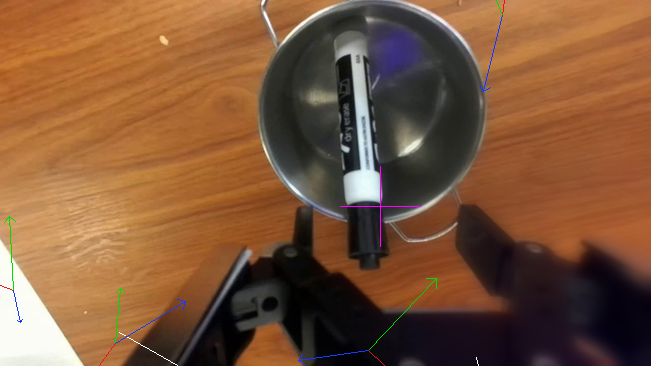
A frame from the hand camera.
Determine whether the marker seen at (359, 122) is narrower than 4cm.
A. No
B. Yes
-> B
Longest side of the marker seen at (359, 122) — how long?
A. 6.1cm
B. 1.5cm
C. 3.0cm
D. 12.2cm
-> D
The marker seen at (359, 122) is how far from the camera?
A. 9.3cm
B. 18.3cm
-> B
